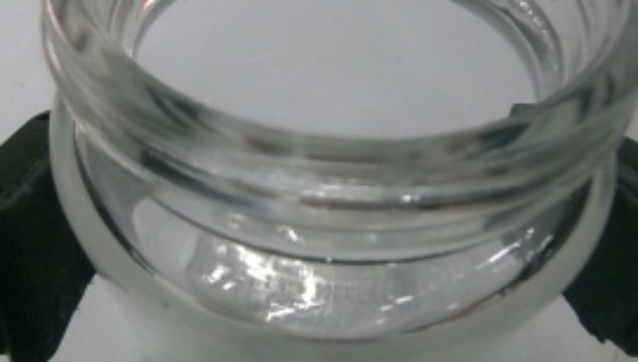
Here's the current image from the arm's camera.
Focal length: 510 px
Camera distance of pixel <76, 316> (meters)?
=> The distance between the lens and pixel <76, 316> is 0.136 meters.
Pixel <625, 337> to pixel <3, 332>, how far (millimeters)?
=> The real-world distance between pixel <625, 337> and pixel <3, 332> is approximately 95 millimeters.
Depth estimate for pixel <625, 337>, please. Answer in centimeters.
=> The range from the camera to pixel <625, 337> is 8.1 centimeters.
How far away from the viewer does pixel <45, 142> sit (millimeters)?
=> Pixel <45, 142> sits 83 millimeters from the camera.
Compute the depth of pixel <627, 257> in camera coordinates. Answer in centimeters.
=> Relative to the camera, pixel <627, 257> sits at a depth of 7.9 centimeters.
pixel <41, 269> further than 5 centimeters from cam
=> Yes
